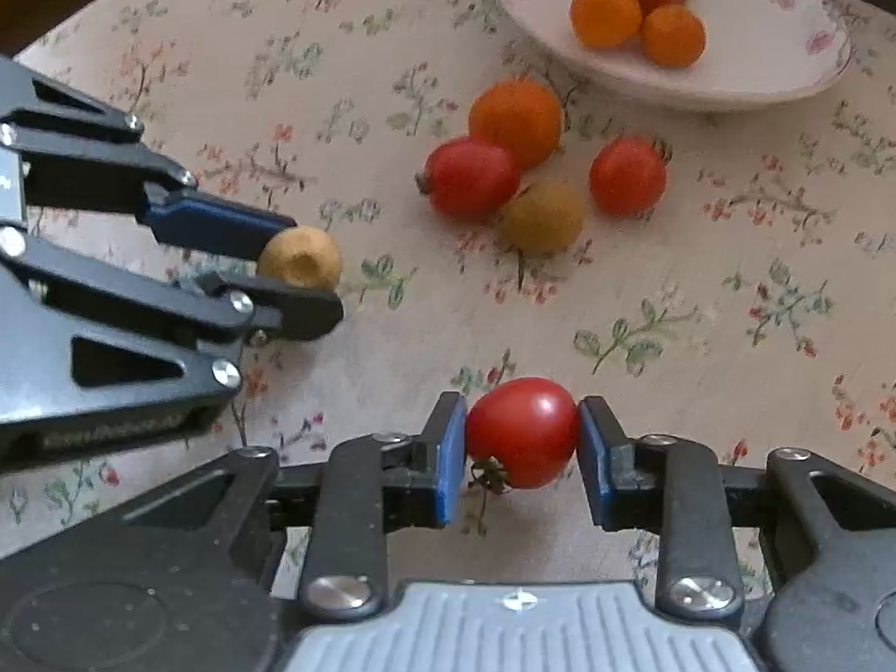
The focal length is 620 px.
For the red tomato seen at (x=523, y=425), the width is 2.4 centimetres.
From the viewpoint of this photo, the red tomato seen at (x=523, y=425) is 13.3 centimetres away.
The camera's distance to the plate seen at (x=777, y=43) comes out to 29.5 centimetres.
